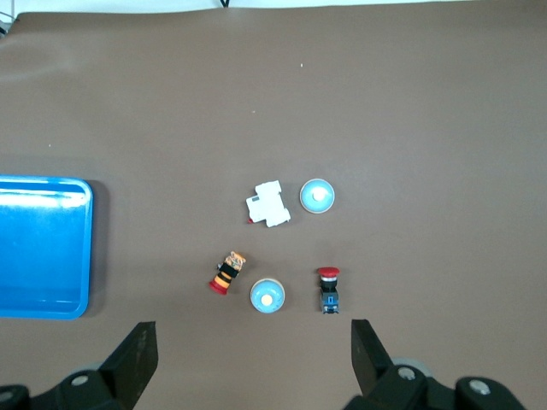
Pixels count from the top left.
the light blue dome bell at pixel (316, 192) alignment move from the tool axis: Right 8.9 cm / up 3.4 cm
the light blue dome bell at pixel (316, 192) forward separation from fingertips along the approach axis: 43.5 cm
